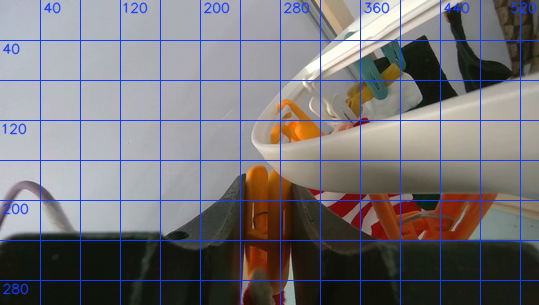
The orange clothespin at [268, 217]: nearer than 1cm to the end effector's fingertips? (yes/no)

No.

